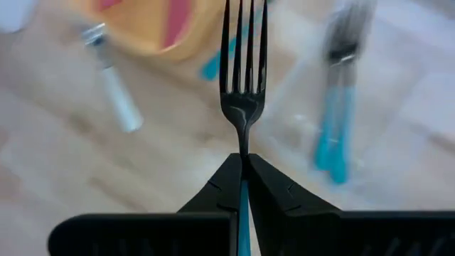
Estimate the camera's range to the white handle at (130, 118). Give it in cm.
~29.1 cm
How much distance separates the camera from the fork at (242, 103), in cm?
~10.9 cm
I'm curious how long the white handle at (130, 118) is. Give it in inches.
~3.5 in
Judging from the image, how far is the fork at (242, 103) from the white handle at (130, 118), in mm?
~222 mm
